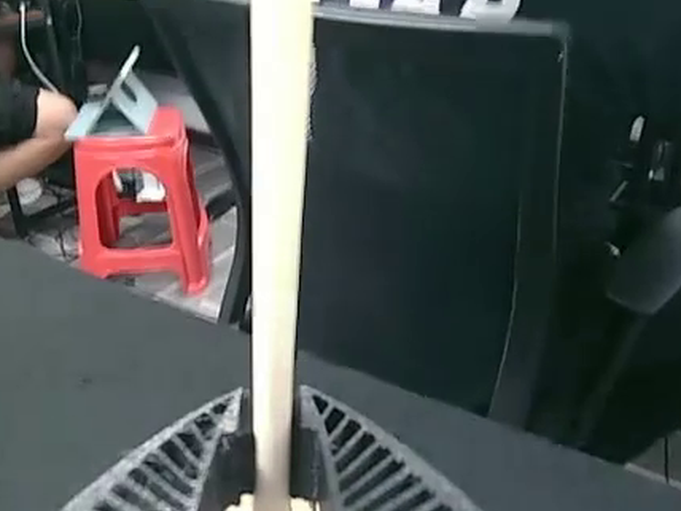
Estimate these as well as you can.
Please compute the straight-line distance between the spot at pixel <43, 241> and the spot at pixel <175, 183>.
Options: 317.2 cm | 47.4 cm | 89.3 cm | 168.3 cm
47.4 cm

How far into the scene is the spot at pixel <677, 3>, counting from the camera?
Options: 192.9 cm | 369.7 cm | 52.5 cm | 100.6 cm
52.5 cm

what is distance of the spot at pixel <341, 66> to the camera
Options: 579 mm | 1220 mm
579 mm

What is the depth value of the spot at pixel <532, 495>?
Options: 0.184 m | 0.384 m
0.384 m

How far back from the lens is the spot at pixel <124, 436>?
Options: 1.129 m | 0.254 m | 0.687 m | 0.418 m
0.418 m

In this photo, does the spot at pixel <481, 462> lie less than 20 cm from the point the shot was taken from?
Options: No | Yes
No

